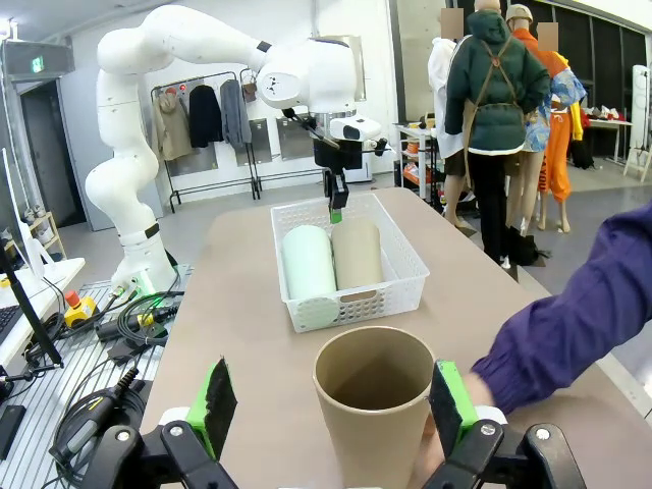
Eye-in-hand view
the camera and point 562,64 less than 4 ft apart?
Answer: no
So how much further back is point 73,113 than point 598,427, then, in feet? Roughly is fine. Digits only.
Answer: 9
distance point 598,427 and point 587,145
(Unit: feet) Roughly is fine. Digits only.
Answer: 16
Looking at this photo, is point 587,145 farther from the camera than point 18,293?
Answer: yes
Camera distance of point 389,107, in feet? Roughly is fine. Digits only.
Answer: 13
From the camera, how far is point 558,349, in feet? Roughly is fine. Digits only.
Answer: 1
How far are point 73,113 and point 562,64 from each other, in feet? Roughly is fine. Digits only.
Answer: 14
